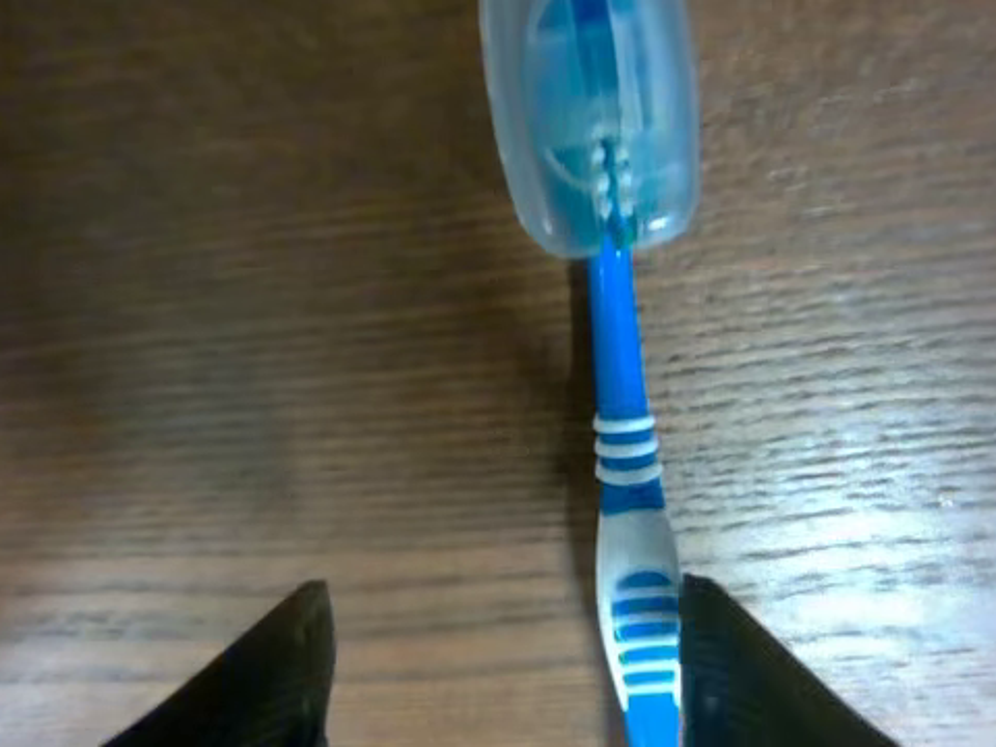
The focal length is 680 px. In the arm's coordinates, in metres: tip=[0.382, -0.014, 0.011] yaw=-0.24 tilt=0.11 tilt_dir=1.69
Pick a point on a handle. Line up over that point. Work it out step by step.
Handle: pixel (617, 416)
Going straight down, the gripper lands at: (495, 527)
Gap right in the picture ≈ 0.019 m
Gap up in the picture ≈ 0.025 m
Picture right, in the arm's axes = (cos(yaw), sin(yaw)) = (cos(-0.24), sin(-0.24)) = (0.971, -0.238)
Picture up, in the arm's axes = (-sin(yaw), cos(yaw)) = (0.238, 0.971)
Move = gap right * picture right + gap up * picture up = 0.019 * (0.971, -0.238) + 0.025 * (0.238, 0.971) = (0.024, 0.020) m
Target = tip + move = (0.382, -0.014) + (0.024, 0.020) = (0.406, 0.006) m
Length of the move = sqrt(0.024^2 + 0.020^2) = 0.031 m
Lined up to begin with (within 0.02 m)? 0.031 >= 0.02, so no
